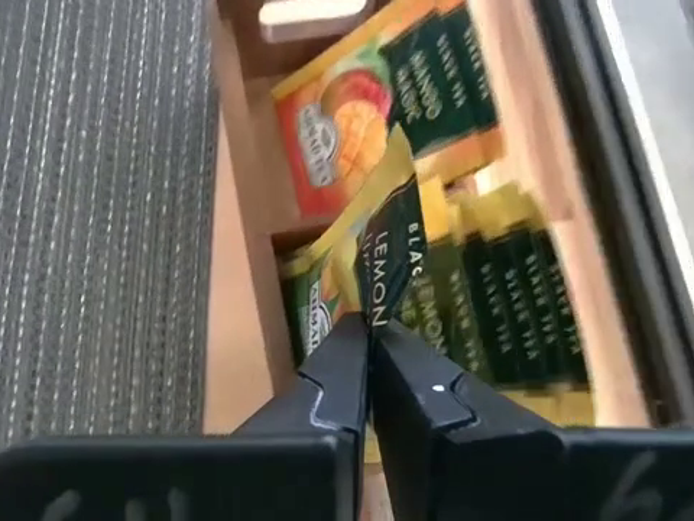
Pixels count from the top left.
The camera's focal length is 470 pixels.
- Which is farther away in this picture, the yellow sachet at pixel (383,238) or the mat at pixel (28,203)?
- the mat
- Which is farther away in this picture, the point at (607,133) or the orange sachet at pixel (340,133)?
- the point at (607,133)
- Which is farther away in this picture, the point at (467,38) or the point at (116,190)?
- the point at (116,190)
- depth from camera for the point at (122,97)
No need to be exact. Spell it out.
- one hundred ninety-four millimetres
- Tell me how far into the scene the point at (13,71) sits, measured from the camera. No need to be exact. Spell it out.
- one hundred eighty-nine millimetres
- Say whether the point at (313,187) is located less than 80 millimetres from the camera that shot this.
- nope
